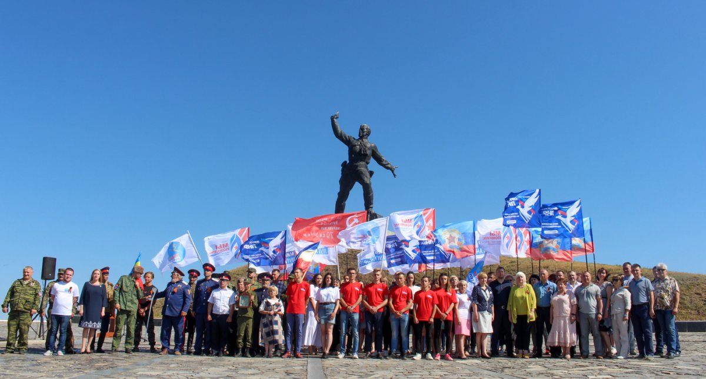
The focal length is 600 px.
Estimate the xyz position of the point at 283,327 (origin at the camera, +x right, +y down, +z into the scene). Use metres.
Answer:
(-1.41, 2.79, 12.18)

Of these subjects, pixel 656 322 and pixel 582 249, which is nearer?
pixel 656 322

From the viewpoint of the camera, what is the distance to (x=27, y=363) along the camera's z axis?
31.5 feet

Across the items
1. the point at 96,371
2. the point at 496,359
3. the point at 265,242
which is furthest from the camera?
the point at 265,242

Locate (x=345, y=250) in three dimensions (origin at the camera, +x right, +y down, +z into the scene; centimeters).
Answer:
(-23, 193, 1894)

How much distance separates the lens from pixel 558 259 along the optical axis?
18.5 m

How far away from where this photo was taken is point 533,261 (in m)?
32.7

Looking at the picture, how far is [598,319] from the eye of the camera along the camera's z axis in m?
11.3

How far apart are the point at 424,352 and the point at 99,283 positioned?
6649 millimetres

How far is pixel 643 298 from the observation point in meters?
11.3

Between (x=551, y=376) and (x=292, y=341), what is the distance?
5276mm

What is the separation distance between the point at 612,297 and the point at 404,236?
7.80 metres

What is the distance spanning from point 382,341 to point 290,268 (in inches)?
296

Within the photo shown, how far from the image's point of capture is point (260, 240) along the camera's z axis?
17734 millimetres

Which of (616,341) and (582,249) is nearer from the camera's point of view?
(616,341)

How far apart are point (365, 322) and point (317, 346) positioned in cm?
105

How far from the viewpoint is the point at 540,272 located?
41.3 feet

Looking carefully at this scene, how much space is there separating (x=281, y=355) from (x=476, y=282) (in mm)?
6497

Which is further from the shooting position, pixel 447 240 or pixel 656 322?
pixel 447 240

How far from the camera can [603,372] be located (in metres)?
8.77

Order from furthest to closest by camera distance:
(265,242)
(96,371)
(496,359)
(265,242) → (496,359) → (96,371)

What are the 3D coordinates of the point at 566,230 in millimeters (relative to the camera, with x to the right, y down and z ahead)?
(6325, 1227, 17828)

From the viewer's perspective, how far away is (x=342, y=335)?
11492 mm
